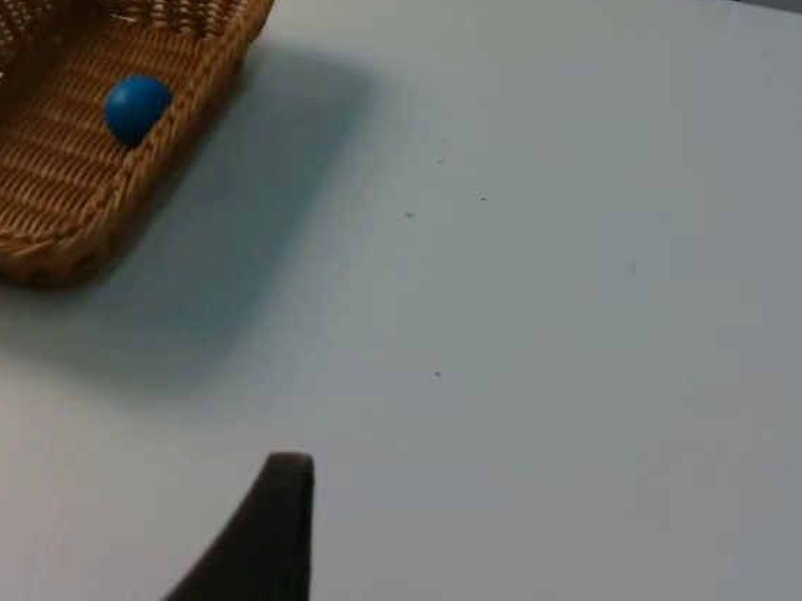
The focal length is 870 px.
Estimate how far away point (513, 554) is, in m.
0.395
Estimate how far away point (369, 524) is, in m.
0.401
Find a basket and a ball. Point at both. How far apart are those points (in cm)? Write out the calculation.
Basket: pixel (210, 73), depth ≈ 54.3 cm
Ball: pixel (137, 108), depth ≈ 55.3 cm
Offset in the image plane ≈ 5.1 cm
Depth offset = 55.3 - 54.3 = 1.0 cm
Straight-line distance = √(offset in the image plane² + depth offset²) = √(5.1² + 1.0²) = 5.2 cm
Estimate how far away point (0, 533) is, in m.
0.392
